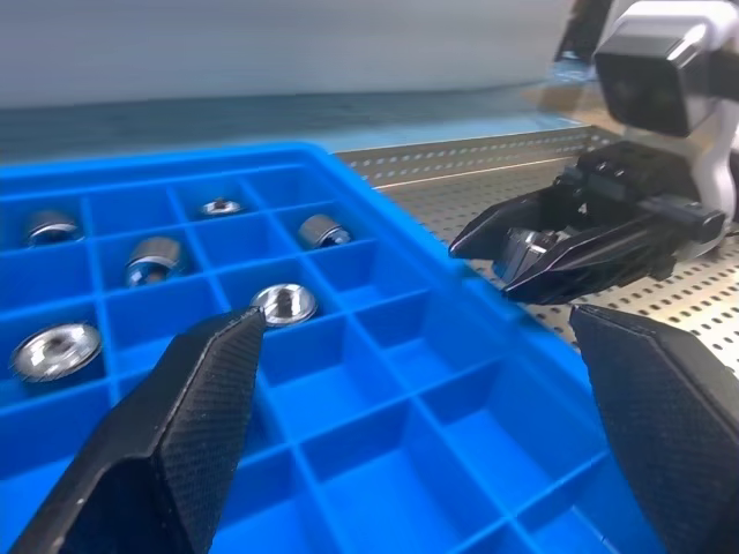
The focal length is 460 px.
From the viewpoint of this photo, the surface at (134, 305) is 22.8 cm away.
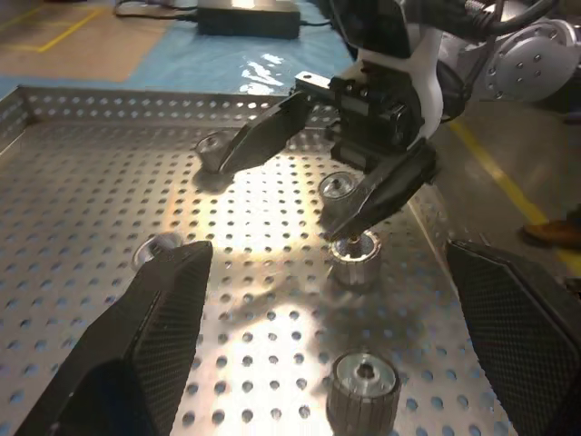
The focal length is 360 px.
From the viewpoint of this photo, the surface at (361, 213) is 18.1 cm away.
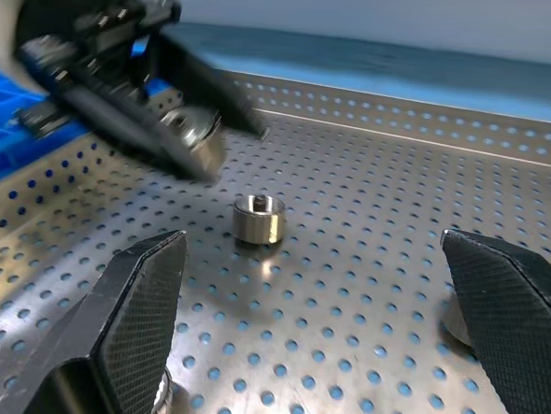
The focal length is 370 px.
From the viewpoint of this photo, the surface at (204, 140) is 16.2 cm away.
